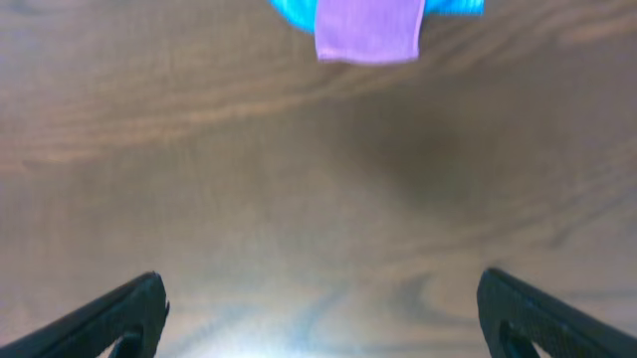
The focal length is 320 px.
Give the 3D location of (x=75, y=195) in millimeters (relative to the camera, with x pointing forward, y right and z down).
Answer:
(336, -252, 19)

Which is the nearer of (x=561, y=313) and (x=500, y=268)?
(x=561, y=313)

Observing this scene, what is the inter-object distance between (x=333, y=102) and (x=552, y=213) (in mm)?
214

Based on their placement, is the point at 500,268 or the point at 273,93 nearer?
the point at 500,268

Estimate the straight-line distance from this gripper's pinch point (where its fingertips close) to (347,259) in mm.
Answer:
192

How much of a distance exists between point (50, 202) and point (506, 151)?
0.455m

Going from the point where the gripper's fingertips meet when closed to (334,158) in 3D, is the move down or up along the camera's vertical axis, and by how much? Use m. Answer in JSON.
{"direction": "up", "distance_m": 0.053}

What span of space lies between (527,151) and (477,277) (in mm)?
120

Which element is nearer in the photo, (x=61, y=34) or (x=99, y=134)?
(x=99, y=134)

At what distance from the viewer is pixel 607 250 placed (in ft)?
0.834

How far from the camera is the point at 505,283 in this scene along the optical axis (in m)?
0.082

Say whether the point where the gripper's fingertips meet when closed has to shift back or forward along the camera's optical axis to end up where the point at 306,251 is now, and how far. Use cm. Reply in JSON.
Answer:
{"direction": "forward", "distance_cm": 19.3}

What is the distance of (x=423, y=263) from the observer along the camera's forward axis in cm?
27.1

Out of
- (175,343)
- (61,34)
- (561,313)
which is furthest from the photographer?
(61,34)

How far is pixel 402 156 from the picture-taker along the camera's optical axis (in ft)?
0.975

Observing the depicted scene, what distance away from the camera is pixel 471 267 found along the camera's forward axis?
26.5 cm

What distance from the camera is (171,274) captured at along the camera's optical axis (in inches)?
11.79

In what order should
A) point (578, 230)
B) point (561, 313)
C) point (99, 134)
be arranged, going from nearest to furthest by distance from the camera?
point (561, 313) < point (578, 230) < point (99, 134)

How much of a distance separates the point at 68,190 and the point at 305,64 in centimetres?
28.3

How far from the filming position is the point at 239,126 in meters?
0.329

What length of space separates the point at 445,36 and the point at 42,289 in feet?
1.546

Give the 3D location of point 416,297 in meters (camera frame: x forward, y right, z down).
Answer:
(0.265, 0.083, 0.099)

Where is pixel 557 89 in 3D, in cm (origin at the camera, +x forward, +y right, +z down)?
(29.3, 22.2, -8.1)

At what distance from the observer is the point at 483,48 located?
1.027 ft

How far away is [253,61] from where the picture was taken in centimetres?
34.7

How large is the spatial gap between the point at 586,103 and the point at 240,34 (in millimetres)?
347

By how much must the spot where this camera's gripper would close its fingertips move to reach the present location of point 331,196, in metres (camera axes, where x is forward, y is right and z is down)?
(0.202, 0.015, -0.018)
